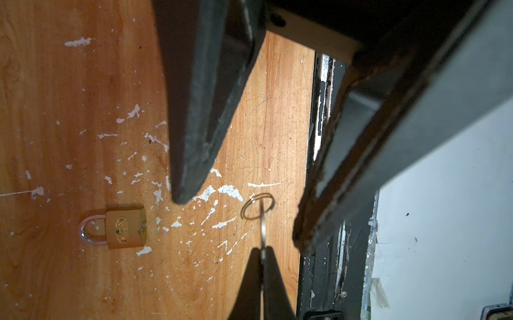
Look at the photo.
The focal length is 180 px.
* **the padlock depth (from camera):** 22 centimetres
* **the padlock aperture needed:** 5 centimetres
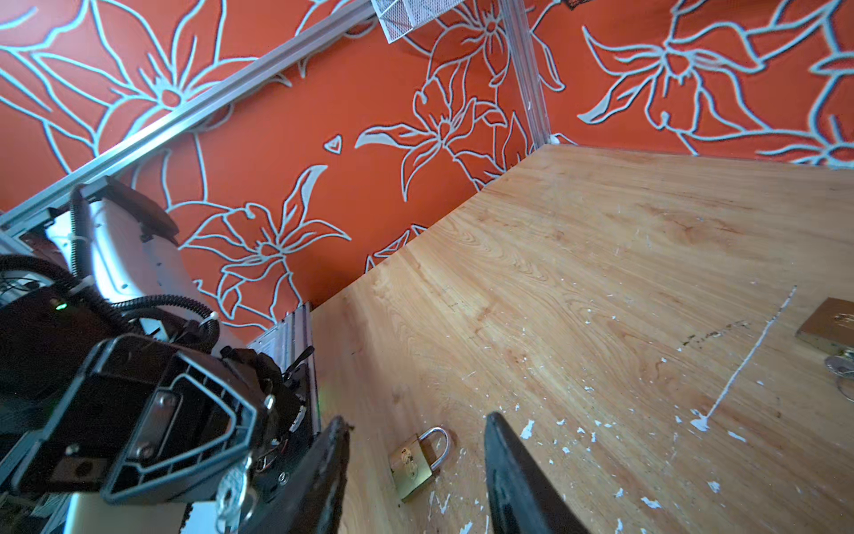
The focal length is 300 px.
* **the padlock depth (from camera):** 32 centimetres
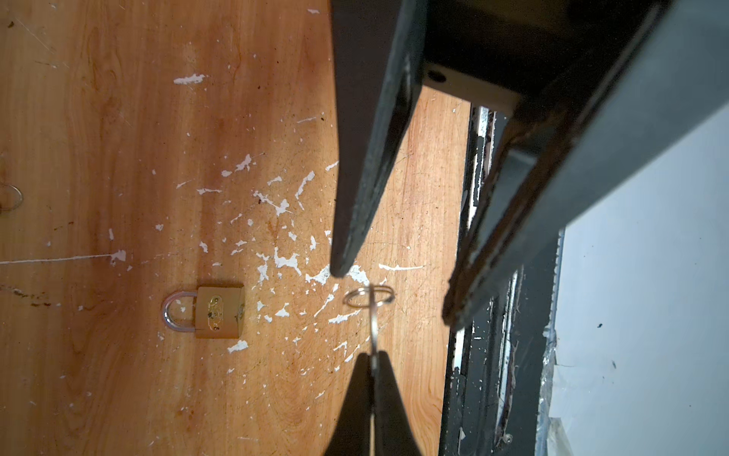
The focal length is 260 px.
* **the padlock depth (from camera):** 25 centimetres
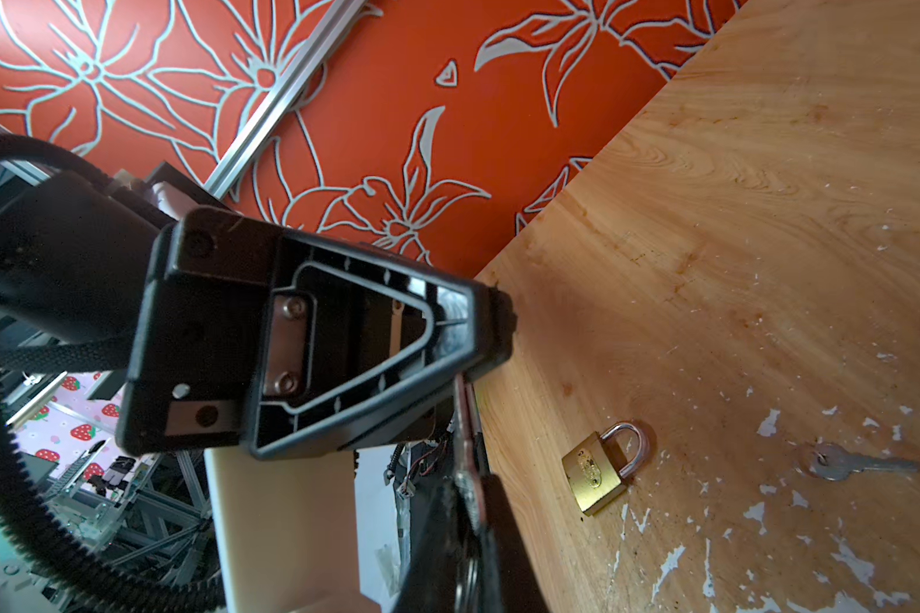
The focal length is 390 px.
* **the small key depth (from camera):** 23 centimetres
